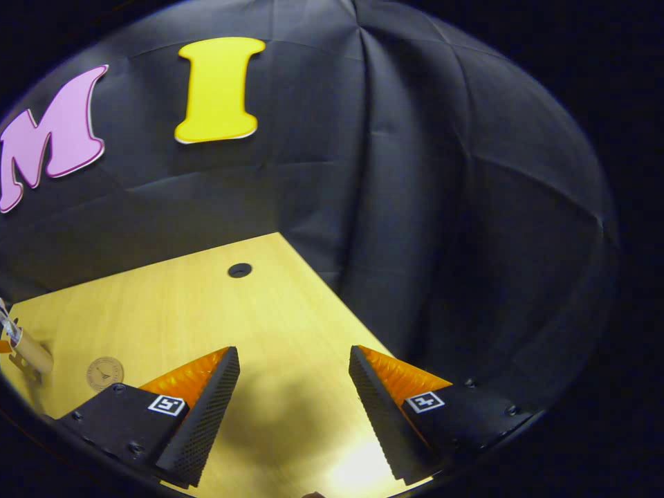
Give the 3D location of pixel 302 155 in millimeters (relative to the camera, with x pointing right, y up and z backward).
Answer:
(-62, 255, -493)

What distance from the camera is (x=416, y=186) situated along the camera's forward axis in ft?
1.617

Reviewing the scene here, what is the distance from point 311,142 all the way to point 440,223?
0.382m

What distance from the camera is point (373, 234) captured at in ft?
1.952

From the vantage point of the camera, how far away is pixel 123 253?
351 mm

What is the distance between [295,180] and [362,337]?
1.402ft

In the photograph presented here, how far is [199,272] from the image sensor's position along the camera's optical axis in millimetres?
405

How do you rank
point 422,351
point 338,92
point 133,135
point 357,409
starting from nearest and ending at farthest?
1. point 357,409
2. point 133,135
3. point 338,92
4. point 422,351

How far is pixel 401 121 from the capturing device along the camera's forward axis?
43.3 cm

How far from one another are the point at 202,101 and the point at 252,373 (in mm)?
525

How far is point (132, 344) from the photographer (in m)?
0.207

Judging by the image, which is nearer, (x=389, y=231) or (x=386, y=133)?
(x=386, y=133)

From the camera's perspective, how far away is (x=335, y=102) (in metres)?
0.440

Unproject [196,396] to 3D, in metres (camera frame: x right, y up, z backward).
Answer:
(-0.057, -0.077, -0.066)

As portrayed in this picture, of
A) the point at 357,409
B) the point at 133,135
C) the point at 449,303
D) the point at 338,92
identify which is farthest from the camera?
the point at 449,303

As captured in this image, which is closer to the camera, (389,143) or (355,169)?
(389,143)

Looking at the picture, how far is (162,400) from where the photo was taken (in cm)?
5.0

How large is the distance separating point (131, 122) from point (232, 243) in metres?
0.421

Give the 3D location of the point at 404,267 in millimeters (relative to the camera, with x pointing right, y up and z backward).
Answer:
(206, -56, -599)

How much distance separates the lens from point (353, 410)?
19.2 cm

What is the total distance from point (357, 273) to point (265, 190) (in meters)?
0.384

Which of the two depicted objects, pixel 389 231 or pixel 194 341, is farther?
pixel 389 231

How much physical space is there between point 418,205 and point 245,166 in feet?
1.361
